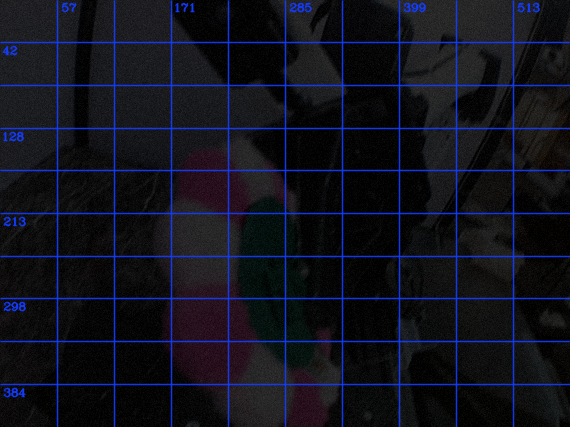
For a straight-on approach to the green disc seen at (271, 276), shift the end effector 4 mm left and 51 mm up.
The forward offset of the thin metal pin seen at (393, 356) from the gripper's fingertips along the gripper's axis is 233 mm.
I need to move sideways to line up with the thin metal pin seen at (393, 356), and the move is 173 mm right.
